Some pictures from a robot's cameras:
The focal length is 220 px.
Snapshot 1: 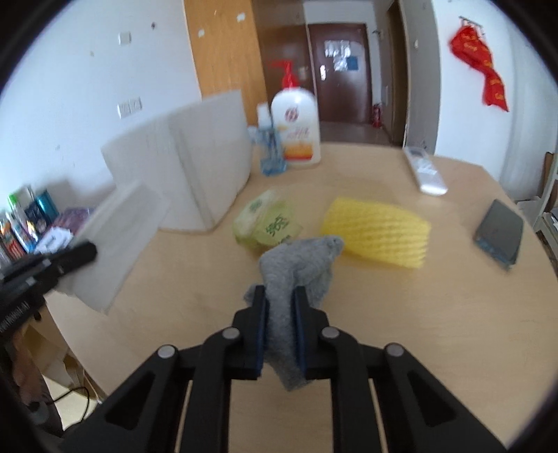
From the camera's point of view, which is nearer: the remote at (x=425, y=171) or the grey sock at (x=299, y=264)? The grey sock.
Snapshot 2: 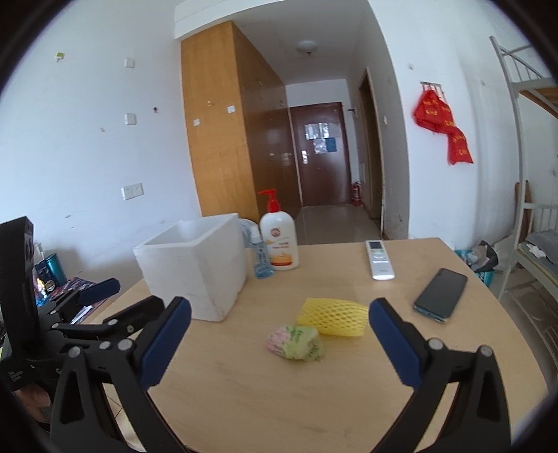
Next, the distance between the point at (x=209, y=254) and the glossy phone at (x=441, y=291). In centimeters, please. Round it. 44 centimeters.
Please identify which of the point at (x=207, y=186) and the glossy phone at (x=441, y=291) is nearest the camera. The glossy phone at (x=441, y=291).
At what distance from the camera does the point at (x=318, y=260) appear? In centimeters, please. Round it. 55 centimeters.
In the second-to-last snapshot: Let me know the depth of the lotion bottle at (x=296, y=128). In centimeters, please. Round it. 33 centimeters.
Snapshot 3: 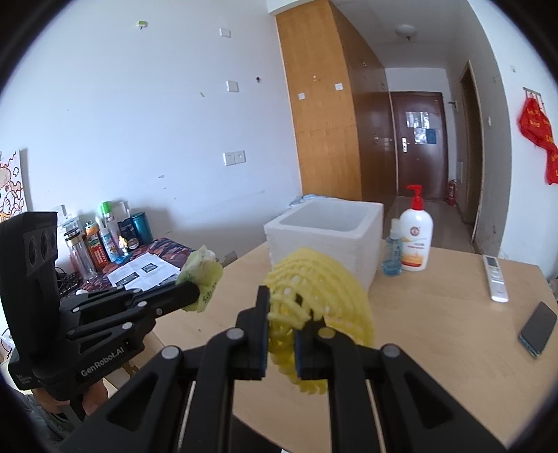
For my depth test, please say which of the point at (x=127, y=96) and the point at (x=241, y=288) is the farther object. The point at (x=127, y=96).
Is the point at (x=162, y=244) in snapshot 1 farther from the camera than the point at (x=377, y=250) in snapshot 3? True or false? False.
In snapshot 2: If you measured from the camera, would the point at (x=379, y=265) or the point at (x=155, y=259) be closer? The point at (x=155, y=259).
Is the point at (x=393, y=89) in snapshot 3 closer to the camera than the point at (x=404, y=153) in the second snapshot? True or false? False.
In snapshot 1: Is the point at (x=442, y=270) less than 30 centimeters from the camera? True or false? True.
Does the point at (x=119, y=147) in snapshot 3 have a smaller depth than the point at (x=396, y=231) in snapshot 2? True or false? True.
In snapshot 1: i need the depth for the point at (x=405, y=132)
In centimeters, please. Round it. 183 centimeters.
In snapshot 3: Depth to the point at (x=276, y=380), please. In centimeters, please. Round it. 26 centimeters.
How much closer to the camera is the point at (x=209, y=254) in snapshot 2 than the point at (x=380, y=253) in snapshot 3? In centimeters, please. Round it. 17 centimeters.
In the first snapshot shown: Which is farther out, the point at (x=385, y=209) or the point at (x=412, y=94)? The point at (x=412, y=94).
